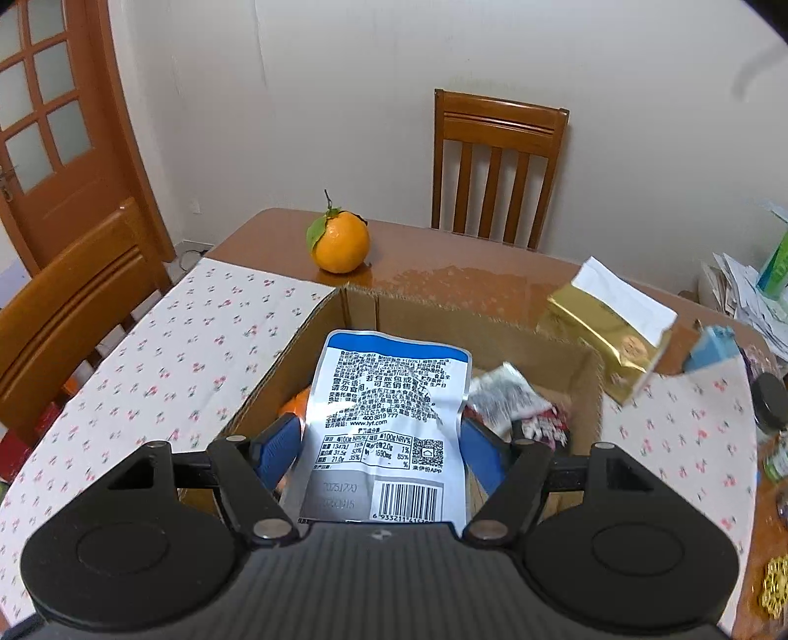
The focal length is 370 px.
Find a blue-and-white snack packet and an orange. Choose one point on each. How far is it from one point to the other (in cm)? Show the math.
Blue-and-white snack packet: pixel (390, 424), depth ≈ 13.9 cm
Orange: pixel (340, 242), depth ≈ 44.0 cm
Offset across the image ≈ 16.1 cm
Depth offset = 44.0 - 13.9 = 30.1 cm
Total distance = √(offset across the image² + depth offset²) = √(16.1² + 30.1²) = 34.1 cm
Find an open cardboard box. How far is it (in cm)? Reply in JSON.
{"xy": [537, 339], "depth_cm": 30.4}
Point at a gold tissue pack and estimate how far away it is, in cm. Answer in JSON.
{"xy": [609, 324], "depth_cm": 31.8}
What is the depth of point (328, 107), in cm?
106.4
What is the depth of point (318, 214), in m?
0.605
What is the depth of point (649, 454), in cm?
27.9
